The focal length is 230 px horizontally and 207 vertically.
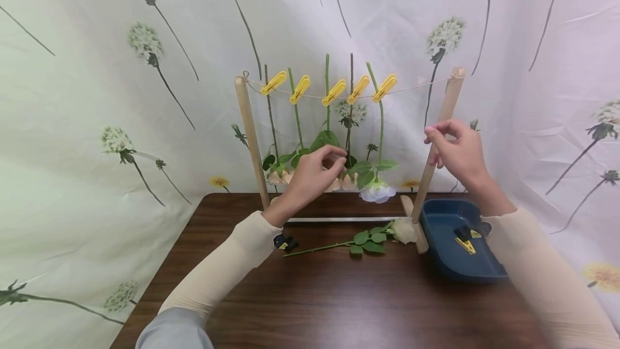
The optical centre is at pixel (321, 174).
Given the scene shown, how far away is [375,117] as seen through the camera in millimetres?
521

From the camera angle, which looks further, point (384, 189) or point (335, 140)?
point (384, 189)

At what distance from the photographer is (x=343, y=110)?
506 millimetres

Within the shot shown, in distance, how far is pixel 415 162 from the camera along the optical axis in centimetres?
64.3

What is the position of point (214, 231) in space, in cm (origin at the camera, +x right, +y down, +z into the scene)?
(-30.9, 18.3, 67.0)

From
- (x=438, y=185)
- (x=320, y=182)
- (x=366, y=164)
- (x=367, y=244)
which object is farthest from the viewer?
(x=438, y=185)

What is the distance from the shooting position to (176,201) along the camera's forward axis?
2.119ft

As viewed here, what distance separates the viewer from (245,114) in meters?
0.430

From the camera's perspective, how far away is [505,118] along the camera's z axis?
0.583 m

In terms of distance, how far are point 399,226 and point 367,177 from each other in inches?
7.14

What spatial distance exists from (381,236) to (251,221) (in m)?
0.381

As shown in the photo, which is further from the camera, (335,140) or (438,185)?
(438,185)

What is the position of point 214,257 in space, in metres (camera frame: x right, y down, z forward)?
(-0.163, 0.140, 0.353)

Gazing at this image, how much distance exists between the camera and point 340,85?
395mm

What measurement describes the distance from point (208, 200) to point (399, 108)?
66.3cm

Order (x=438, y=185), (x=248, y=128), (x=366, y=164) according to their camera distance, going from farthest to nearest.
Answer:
(x=438, y=185), (x=366, y=164), (x=248, y=128)

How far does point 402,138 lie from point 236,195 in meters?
0.575

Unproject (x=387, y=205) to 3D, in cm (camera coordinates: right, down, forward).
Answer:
(20.8, 10.9, 73.6)

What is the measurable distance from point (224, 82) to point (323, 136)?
10.17 inches

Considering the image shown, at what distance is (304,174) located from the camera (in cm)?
38.2

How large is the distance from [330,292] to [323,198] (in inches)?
11.45

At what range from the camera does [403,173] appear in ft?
2.245

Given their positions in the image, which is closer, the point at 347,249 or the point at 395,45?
the point at 395,45
